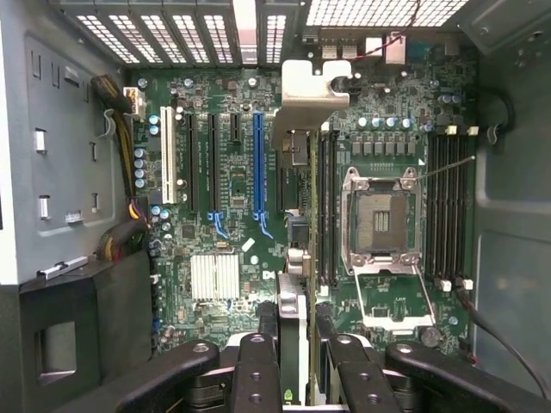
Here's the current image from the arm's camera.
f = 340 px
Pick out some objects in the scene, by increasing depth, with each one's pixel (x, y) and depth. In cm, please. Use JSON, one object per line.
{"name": "black cable bundle", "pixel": [104, 86], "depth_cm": 24.1}
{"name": "black cable bundle", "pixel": [476, 317], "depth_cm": 29.2}
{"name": "black cable bundle", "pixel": [494, 132], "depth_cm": 29.7}
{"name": "white PCI slot", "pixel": [167, 114], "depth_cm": 29.8}
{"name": "black RAM slot", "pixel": [235, 126], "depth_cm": 30.6}
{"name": "black PCIe slot", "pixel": [191, 120], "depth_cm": 30.7}
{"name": "black RAM slot", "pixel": [213, 131], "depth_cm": 30.9}
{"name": "blue PCIe slot", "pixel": [259, 213], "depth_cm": 31.0}
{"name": "black PCIe slot", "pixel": [280, 187], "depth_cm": 31.4}
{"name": "black PCIe slot", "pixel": [331, 155], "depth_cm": 31.5}
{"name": "green motherboard", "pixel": [218, 251], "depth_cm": 31.8}
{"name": "black PCIe slot", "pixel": [322, 228], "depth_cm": 31.9}
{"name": "silver CPU socket", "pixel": [380, 224], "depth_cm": 32.2}

